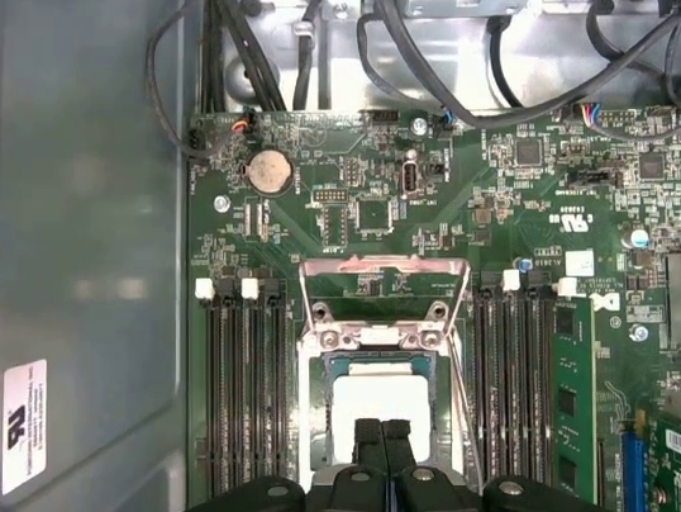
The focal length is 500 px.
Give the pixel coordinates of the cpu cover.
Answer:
[382,265]

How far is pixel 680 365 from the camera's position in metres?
0.227

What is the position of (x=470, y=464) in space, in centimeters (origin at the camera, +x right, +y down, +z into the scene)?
(6.0, 9.6, 23.0)

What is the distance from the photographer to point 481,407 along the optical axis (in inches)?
9.06

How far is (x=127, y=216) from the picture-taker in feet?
0.608

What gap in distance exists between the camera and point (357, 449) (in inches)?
5.44

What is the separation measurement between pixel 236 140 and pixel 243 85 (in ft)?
0.115

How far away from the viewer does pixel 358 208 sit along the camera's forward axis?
0.237 metres

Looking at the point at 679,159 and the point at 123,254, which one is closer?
the point at 123,254

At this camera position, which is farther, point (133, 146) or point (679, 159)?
point (679, 159)

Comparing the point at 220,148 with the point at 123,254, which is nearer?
the point at 123,254

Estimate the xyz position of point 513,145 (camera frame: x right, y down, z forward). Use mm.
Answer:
(82, -53, 235)

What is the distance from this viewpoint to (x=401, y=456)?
0.421 ft

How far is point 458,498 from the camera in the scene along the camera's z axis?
10.1 cm

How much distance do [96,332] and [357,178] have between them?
130 millimetres

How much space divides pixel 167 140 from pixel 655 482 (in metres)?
0.258

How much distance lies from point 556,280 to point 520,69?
0.108m

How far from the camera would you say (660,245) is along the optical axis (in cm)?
23.0
